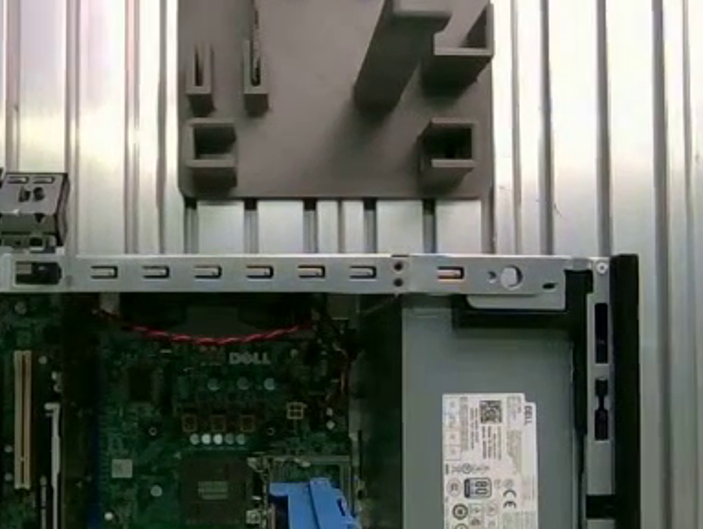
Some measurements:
1. How much deeper does the point at 678,432 sit in the image than the point at 557,509?
Approx. 175 millimetres.
2. Give the depth of the point at 252,278 relative to the camera.
Approx. 307 millimetres.
3. What is the true 3D distance from the point at 613,239 to the point at 35,395?
Approx. 392 millimetres.
4. what depth is the point at 35,395 at
Approx. 429 millimetres.
